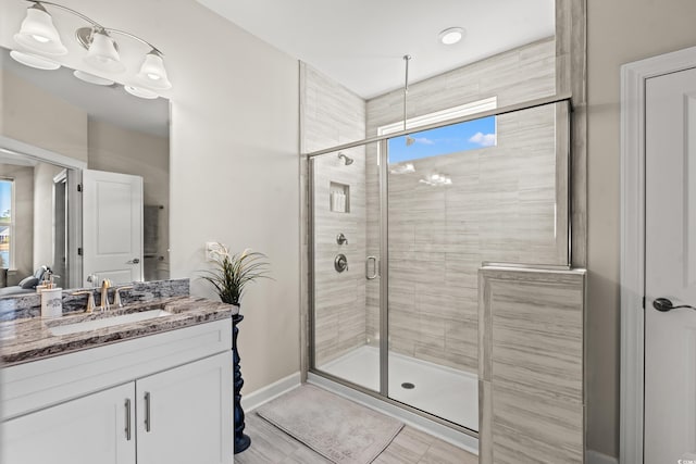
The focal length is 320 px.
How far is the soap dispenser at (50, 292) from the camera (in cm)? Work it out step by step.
Edges: (51, 273), (50, 318)
Physical size ≈ 20.1 cm
Apparent size = √((51 - 50)² + (318 - 273)²) = 45 px
Distance = focal length × physical size / apparent size = 320 × 20.1 / 45 = 142.9 cm
